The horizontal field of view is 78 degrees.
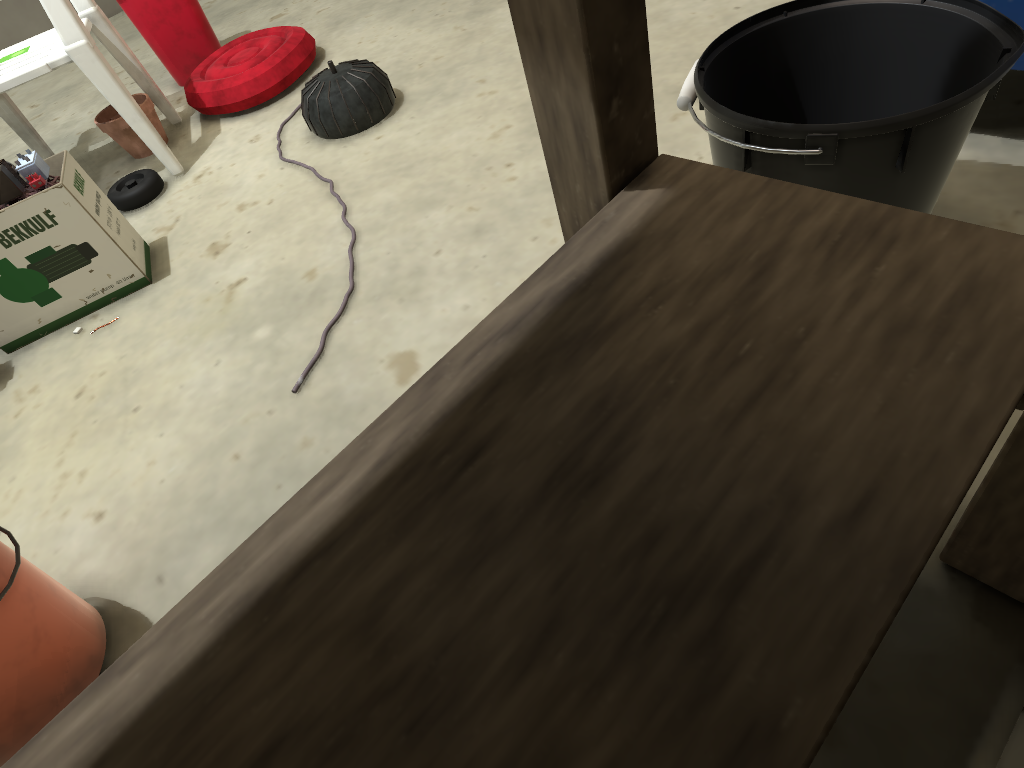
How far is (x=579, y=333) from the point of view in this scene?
42.1 centimetres

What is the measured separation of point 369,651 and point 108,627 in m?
0.587

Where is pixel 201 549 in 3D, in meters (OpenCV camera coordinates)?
(-0.378, 0.202, 0.764)

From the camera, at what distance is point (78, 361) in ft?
3.599

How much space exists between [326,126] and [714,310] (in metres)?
1.231

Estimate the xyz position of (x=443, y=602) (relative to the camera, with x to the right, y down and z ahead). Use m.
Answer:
(-0.035, 0.113, 0.324)

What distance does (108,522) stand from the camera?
2.731 ft

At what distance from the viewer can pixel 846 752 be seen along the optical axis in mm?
481

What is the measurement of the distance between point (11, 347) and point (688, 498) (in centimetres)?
133.0

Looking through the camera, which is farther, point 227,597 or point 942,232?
point 942,232

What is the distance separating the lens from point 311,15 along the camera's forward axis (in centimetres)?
205.2

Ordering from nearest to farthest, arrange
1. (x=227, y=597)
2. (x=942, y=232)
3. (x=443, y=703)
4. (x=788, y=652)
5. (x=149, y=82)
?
1. (x=788, y=652)
2. (x=443, y=703)
3. (x=227, y=597)
4. (x=942, y=232)
5. (x=149, y=82)

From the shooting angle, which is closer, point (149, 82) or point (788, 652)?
point (788, 652)

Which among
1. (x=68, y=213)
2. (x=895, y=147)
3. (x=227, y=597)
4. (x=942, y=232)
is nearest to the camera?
(x=227, y=597)

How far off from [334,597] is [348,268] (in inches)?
31.96

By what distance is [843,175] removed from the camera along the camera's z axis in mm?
586

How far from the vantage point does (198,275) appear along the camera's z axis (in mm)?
1180

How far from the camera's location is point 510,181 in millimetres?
1112

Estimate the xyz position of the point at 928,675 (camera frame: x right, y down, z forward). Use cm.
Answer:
(33.1, 23.2, 49.8)

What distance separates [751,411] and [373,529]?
22.5 cm

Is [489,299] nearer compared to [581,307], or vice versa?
[581,307]

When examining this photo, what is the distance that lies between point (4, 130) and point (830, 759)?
2.782 meters

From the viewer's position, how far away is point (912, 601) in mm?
534
